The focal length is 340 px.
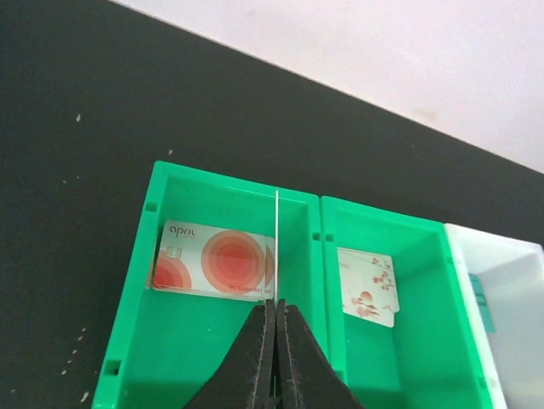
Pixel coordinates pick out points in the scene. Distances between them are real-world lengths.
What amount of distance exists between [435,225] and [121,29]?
39.4cm

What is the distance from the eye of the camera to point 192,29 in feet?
1.39

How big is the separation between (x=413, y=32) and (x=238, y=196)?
1.037ft

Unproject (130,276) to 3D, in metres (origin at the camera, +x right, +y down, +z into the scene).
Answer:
(-0.078, 0.040, 0.185)

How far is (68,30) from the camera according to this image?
0.36 m

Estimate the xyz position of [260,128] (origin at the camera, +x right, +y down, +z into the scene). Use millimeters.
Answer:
(-13, -86, 382)

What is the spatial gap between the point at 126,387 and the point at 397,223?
0.23m

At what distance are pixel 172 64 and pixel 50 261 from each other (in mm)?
251

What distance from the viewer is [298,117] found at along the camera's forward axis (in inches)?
16.24

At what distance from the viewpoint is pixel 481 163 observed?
1.653 feet

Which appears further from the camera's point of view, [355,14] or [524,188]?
[524,188]

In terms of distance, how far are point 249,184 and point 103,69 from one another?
229mm

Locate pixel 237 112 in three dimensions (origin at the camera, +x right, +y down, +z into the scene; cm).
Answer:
(-3.9, -10.4, 38.2)

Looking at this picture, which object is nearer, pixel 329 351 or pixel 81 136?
pixel 329 351

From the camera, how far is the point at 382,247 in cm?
31.4

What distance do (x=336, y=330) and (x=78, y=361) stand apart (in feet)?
0.56

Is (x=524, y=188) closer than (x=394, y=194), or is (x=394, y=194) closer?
(x=394, y=194)

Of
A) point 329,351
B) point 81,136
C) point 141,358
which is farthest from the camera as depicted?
point 81,136

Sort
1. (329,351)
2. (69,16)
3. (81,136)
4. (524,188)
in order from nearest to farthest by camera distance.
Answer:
(329,351) < (81,136) < (69,16) < (524,188)

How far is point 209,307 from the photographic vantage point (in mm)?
262

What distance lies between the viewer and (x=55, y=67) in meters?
0.33

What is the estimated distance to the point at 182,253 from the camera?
0.863 feet

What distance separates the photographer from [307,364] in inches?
2.38
